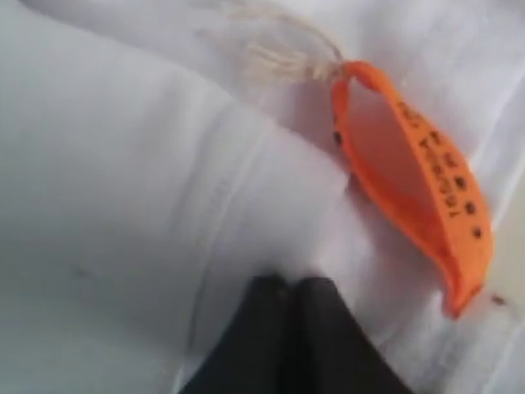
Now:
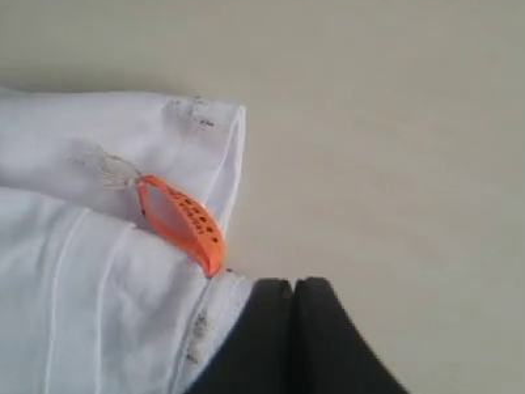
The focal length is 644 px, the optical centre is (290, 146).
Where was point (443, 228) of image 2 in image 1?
out of view
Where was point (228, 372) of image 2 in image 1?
on the gripper
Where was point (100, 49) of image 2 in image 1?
out of view
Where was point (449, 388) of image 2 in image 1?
out of view
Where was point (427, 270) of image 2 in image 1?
out of view
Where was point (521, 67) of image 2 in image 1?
out of view
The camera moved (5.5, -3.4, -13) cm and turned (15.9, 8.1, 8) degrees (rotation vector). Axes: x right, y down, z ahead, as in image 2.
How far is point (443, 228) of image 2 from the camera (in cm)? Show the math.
In image 1: out of view, so can't triangulate
Depth ~ 28.4 cm
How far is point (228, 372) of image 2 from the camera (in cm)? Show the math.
In image 1: it moves with the camera, so can't triangulate
Depth ~ 8.4 cm
